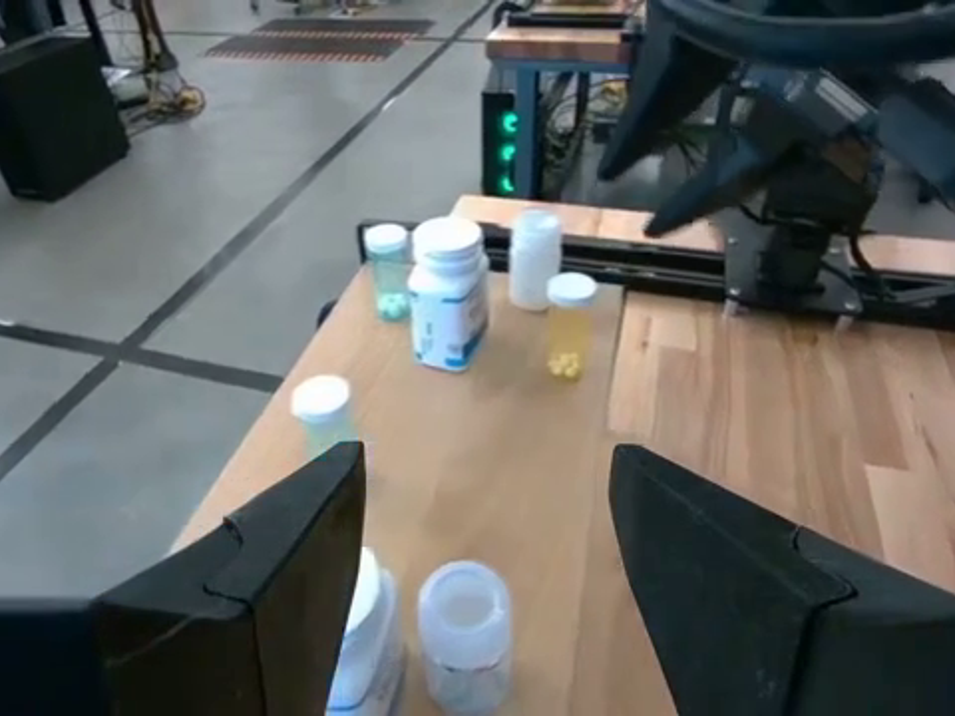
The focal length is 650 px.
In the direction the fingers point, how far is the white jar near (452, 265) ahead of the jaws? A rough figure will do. 26 cm
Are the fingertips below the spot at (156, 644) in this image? no
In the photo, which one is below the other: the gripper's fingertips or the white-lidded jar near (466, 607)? the white-lidded jar near (466, 607)
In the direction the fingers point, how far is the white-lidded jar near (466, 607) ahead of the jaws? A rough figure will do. 9 cm
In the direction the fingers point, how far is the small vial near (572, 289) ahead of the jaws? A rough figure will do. 25 cm
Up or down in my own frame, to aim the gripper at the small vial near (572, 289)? down
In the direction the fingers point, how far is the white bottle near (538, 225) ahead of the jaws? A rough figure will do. 34 cm
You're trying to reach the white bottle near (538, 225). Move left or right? right
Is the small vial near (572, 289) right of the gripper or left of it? right
